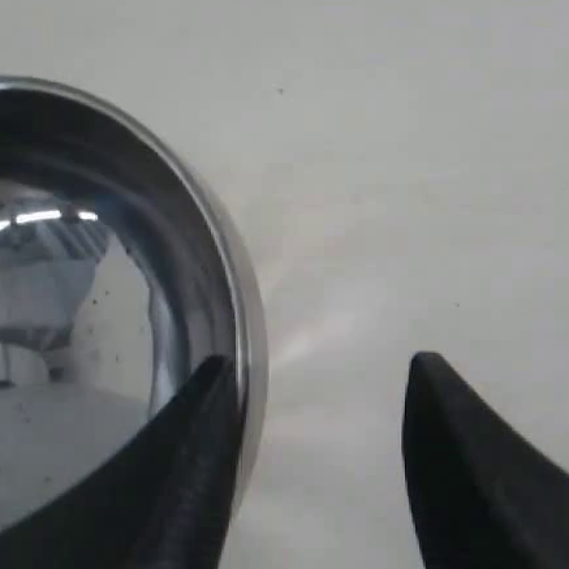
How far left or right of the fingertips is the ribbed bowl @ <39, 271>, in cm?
7.3 cm left
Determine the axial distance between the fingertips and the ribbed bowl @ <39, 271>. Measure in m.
0.055 m
